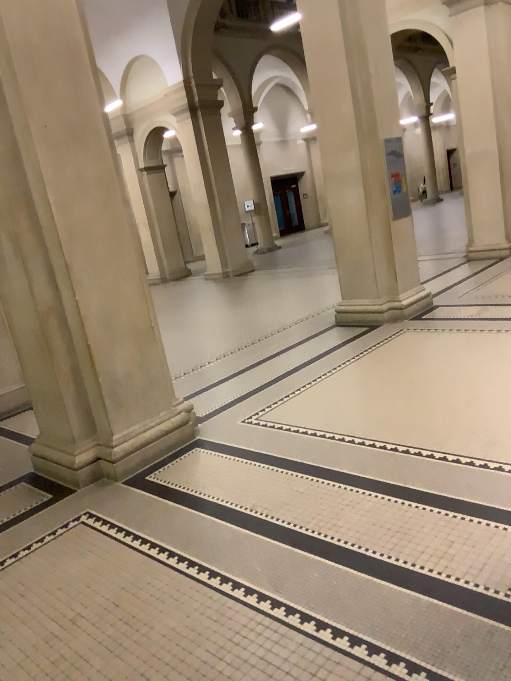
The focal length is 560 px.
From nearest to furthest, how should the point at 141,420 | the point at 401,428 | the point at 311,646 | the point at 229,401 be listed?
the point at 311,646 → the point at 401,428 → the point at 141,420 → the point at 229,401

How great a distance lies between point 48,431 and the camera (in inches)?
161

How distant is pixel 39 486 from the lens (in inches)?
159

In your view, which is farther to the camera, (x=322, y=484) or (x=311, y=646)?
(x=322, y=484)

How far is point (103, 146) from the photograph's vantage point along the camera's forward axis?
3875 mm

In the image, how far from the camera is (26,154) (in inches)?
141

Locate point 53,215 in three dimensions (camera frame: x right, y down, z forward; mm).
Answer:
(-1298, -760, 3643)

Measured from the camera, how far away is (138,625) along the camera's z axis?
7.97 ft

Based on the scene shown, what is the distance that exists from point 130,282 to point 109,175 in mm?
755

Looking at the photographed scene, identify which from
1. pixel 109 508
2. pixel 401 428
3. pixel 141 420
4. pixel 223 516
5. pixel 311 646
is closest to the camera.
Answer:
pixel 311 646

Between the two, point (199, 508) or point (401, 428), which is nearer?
point (199, 508)

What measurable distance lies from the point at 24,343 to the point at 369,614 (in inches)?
117

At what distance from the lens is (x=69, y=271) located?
374cm

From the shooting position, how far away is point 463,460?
325 centimetres

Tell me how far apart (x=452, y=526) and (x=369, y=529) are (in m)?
0.39

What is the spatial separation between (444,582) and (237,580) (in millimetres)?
911

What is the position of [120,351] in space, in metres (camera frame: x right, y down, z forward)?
(-0.96, 0.13, 4.01)

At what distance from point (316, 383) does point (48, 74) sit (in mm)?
3101

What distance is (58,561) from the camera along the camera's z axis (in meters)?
3.02

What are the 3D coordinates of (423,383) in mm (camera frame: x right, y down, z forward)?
(1342, 398, 4480)

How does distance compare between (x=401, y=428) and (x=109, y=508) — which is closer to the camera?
(x=109, y=508)

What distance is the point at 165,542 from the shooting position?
9.84 feet

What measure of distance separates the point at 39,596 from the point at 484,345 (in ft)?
13.0
